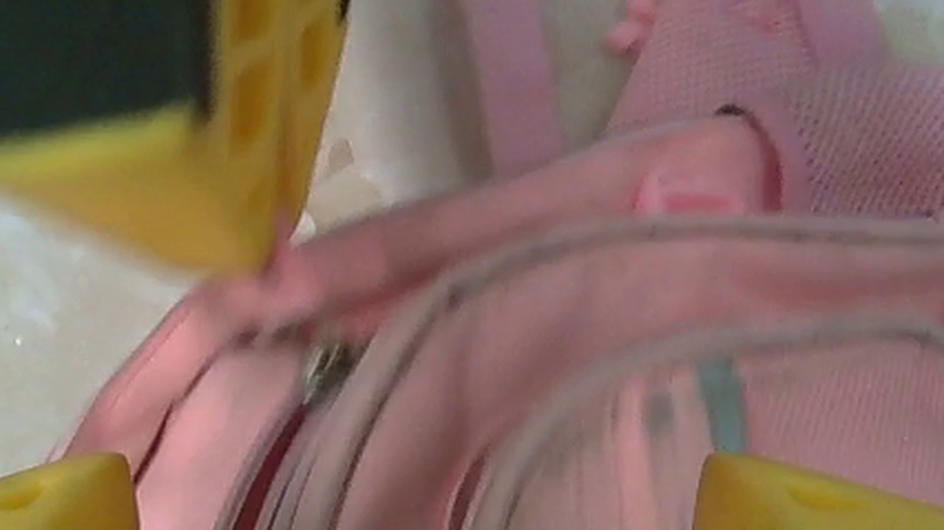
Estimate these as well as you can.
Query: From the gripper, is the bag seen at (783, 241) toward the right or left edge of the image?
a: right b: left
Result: a
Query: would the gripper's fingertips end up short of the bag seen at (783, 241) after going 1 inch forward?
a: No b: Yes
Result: b
